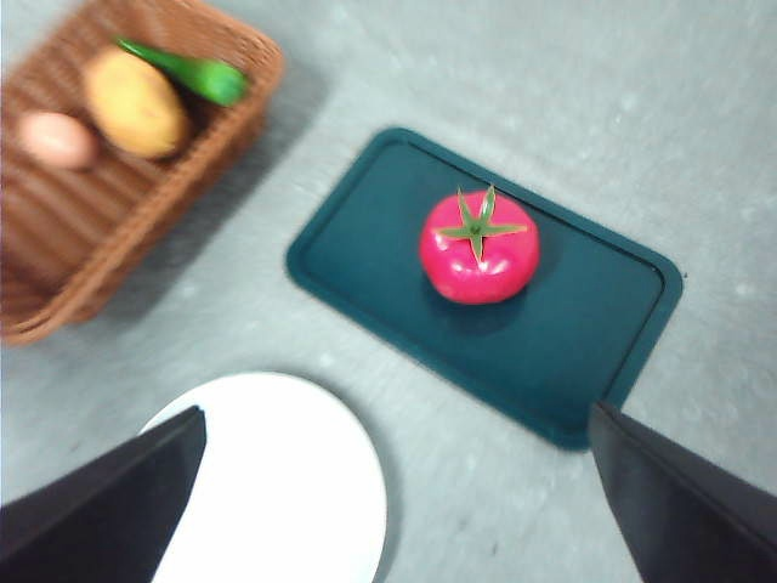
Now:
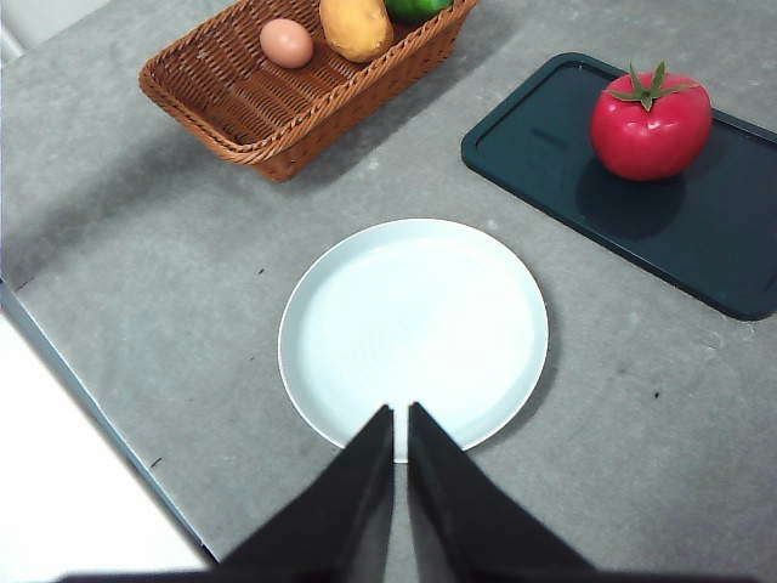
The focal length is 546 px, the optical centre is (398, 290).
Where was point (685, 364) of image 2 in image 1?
[519, 513]
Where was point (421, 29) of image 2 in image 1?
[214, 136]
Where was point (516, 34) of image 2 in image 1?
[335, 97]
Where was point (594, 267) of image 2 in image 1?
[431, 405]
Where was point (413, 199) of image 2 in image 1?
[238, 335]
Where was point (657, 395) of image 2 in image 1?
[494, 552]
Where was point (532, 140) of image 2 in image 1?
[360, 247]
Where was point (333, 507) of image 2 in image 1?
on the gripper
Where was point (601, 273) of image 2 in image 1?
[438, 412]
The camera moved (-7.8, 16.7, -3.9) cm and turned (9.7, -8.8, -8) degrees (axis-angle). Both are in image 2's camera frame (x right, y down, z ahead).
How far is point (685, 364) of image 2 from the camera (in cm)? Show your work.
In image 1: (519, 513)
Lens distortion: small
With the camera's turn undone = (519, 513) rotated by (-9.7, 8.8, 8) degrees = (582, 668)
Parallax in y = 668 - 364 = 304 px
Pixels from centre = 668 - 290 = 378 px
Depth = (focal length * move down - pixels from centre * move ahead) / parallax = (546 * 16.7 - 378 * (-3.9)) / 304 = (9118.2 - (-1474.2)) / 304 = 10592.4 / 304 = 34.8 cm
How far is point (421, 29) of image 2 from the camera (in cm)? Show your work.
In image 1: (214, 136)
Lens distortion: small
With the camera's turn undone = (214, 136) rotated by (-9.7, 8.8, 8) degrees = (323, 219)
Parallax in y = 219 - 29 = 190 px
Pixels from centre = 219 - 290 = -71 px
Depth = (focal length * move down - pixels from centre * move ahead) / parallax = (546 * 16.7 - (-71) * (-3.9)) / 190 = (9118.2 - 276.9) / 190 = 8841.3 / 190 = 46.5 cm
